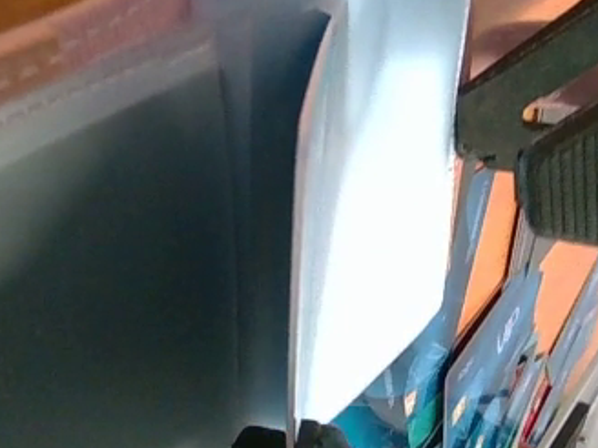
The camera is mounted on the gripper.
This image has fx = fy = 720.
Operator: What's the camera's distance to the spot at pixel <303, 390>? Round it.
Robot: About 13 cm.
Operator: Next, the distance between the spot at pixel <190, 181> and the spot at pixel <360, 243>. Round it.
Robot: My estimate is 5 cm.
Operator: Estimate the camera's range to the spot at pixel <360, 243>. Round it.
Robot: Estimated at 13 cm.
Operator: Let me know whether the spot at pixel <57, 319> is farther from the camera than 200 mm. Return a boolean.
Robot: false
